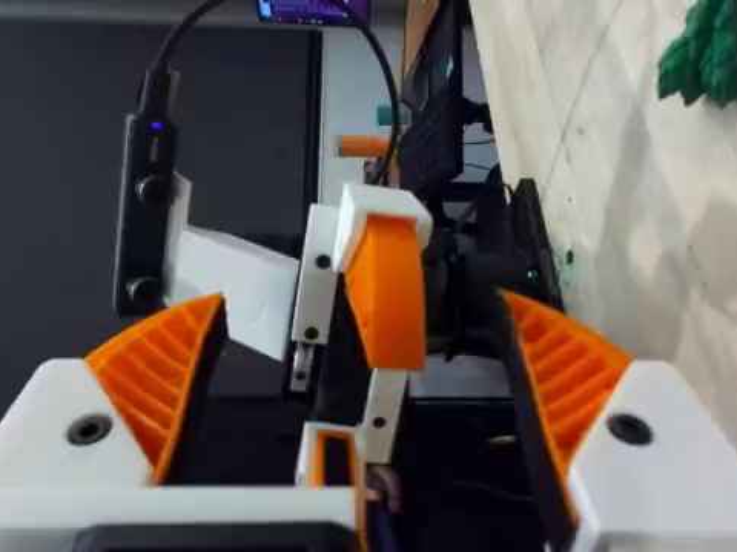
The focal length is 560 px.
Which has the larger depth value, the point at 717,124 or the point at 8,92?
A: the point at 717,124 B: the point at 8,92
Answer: B
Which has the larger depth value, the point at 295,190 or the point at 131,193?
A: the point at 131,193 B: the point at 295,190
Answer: B
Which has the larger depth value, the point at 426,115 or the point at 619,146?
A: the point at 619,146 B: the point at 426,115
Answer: B
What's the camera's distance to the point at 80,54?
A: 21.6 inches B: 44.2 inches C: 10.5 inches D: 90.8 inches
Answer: D
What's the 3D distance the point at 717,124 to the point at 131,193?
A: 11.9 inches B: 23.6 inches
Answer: A
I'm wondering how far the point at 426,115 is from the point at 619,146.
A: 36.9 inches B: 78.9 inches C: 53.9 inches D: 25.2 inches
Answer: D
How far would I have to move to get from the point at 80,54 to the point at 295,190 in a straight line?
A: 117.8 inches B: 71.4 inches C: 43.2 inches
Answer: C
